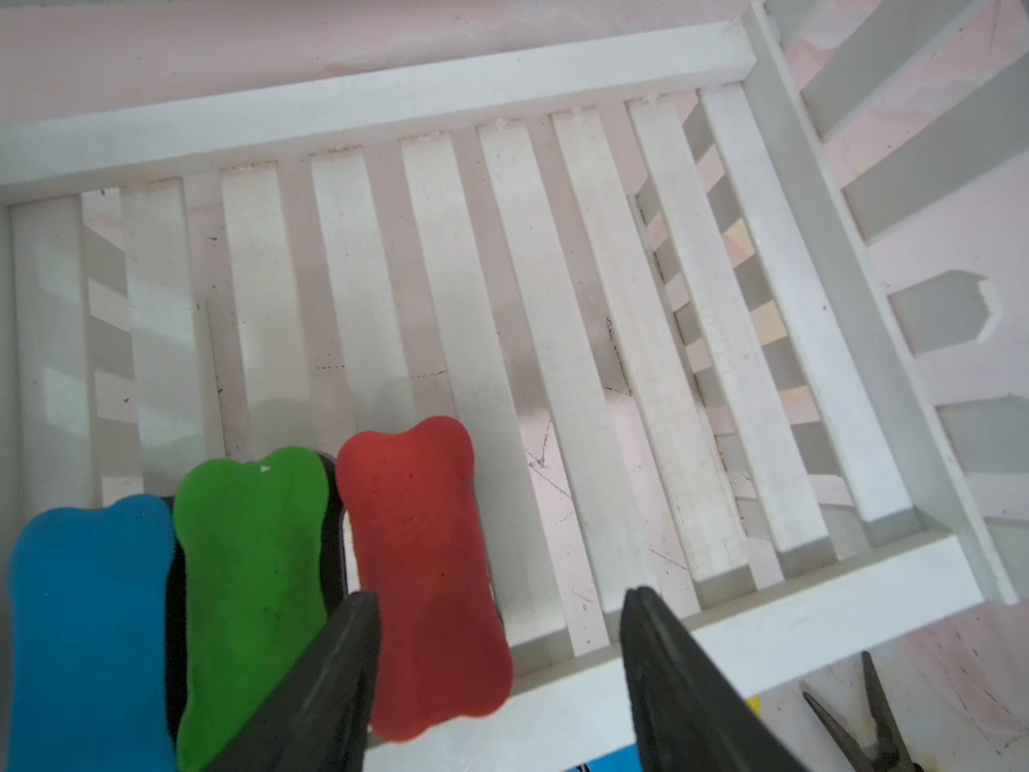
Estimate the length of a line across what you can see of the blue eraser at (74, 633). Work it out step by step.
True size ≈ 3.4 cm
Edge pixels: (13, 633), (164, 633)
Apparent size = 164 - 13 = 151 px
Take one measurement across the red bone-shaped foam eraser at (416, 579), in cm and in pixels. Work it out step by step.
True size ≈ 3.2 cm
Edge pixels: (362, 587), (487, 569)
Apparent size = sqrt((487 - 362)^2 + (587 - 569)^2) = 126 px
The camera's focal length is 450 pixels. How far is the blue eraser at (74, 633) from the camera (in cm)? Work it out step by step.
Depth = focal length * true size / apparent size = 450 * 3.4 / 151 = 10.1 cm
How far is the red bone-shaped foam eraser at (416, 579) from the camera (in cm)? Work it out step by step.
Depth = focal length * true size / apparent size = 450 * 3.2 / 126 = 11.4 cm
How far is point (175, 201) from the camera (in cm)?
15.2
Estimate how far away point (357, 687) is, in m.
0.083
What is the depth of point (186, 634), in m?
0.107
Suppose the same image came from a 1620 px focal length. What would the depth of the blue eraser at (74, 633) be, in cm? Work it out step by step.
Depth = focal length * true size / apparent size = 1620 * 3.4 / 151 = 36.5 cm
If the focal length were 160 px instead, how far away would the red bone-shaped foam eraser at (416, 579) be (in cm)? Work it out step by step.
Depth = focal length * true size / apparent size = 160 * 3.2 / 126 = 4.1 cm
